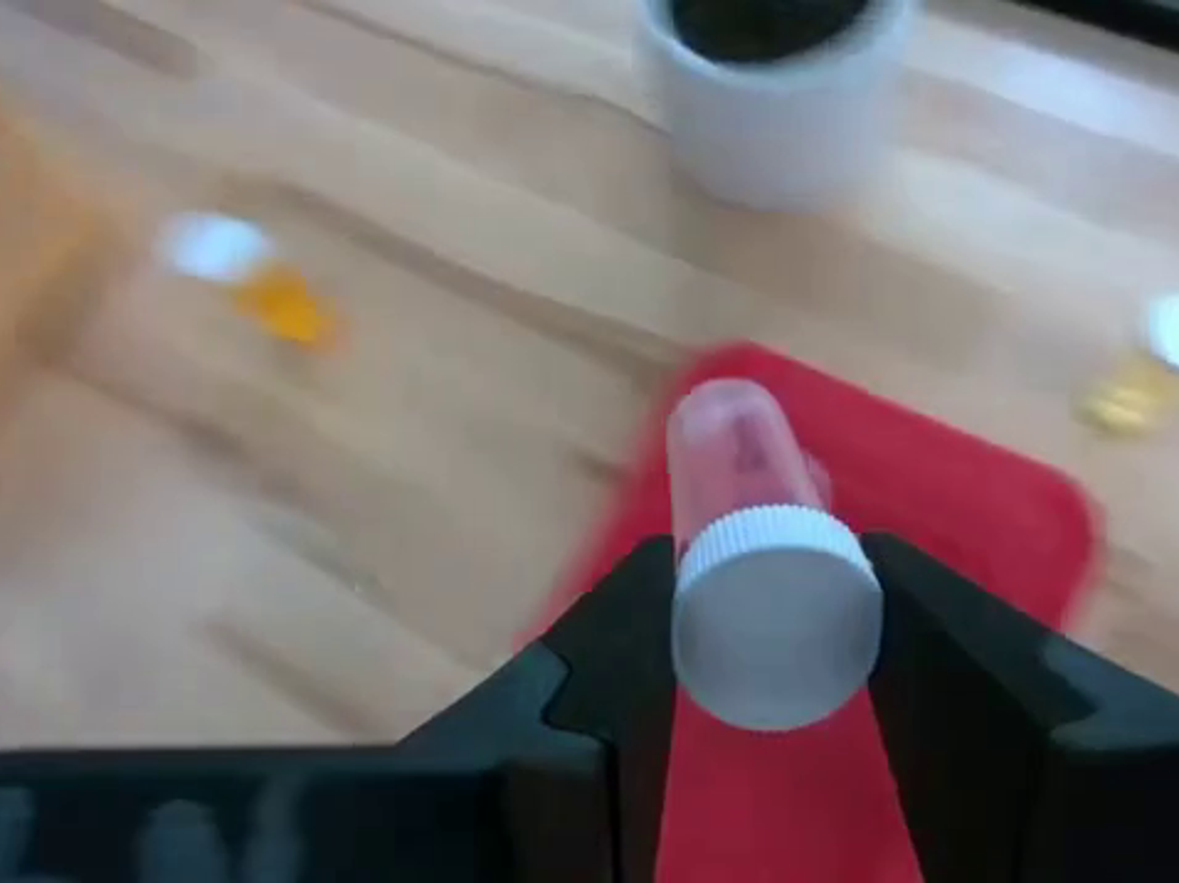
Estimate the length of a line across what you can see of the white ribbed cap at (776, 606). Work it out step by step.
Physical size ≈ 2.7 cm
Opposite edges: (776, 506), (776, 728)
Apparent size = 728 - 506 = 222 px
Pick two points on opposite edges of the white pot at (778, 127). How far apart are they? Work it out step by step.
Physical size ≈ 8.7 cm
Opposite edges: (659, 104), (891, 104)
Apparent size = 891 - 659 = 232 px
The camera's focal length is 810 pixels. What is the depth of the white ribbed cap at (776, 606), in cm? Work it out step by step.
Depth = focal length · physical size / apparent size = 810 · 2.7 / 222 = 9.9 cm
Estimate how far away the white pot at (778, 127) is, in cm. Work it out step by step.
Depth = focal length · physical size / apparent size = 810 · 8.7 / 232 = 30.4 cm
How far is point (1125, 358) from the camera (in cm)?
29.1
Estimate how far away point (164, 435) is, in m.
0.330
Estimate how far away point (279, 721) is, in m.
0.282
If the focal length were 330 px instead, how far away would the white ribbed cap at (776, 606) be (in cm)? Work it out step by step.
Depth = focal length · physical size / apparent size = 330 · 2.7 / 222 = 4.0 cm
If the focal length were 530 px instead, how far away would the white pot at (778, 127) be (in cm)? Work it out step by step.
Depth = focal length · physical size / apparent size = 530 · 8.7 / 232 = 19.9 cm
